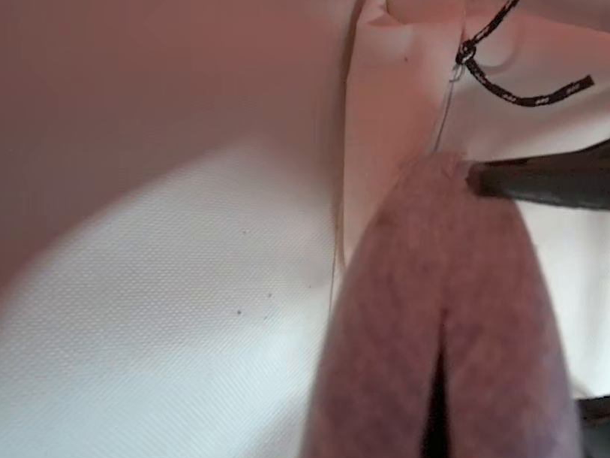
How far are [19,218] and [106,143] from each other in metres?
0.029

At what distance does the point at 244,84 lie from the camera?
18.4 cm

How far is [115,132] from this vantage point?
174 millimetres

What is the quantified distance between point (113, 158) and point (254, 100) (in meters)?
0.046

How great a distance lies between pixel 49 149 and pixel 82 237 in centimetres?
2.6

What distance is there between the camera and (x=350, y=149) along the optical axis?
7.75 inches

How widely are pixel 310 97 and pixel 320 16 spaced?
3.0cm

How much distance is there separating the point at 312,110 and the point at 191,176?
4.7 cm

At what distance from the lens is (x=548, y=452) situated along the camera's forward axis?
6.3 centimetres

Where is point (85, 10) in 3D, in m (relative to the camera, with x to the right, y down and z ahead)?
(-0.063, -0.062, 0.169)

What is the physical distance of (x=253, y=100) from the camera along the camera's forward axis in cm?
18.6

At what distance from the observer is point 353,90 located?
0.195 metres

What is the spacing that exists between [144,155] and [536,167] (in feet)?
0.414

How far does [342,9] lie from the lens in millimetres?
193

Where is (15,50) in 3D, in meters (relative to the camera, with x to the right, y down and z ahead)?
(-0.079, -0.049, 0.165)

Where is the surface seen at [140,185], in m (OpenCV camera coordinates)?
(-0.049, -0.014, 0.179)

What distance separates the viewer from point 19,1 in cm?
16.5

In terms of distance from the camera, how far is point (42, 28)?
167mm
